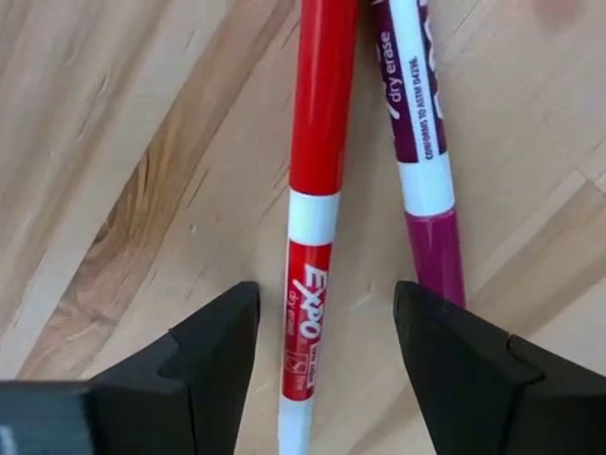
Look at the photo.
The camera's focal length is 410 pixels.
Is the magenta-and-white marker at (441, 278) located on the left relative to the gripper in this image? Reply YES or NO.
NO
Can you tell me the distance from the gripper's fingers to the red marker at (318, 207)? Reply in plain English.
Measured from the fingertips, the red marker at (318, 207) is 0.033 metres away.
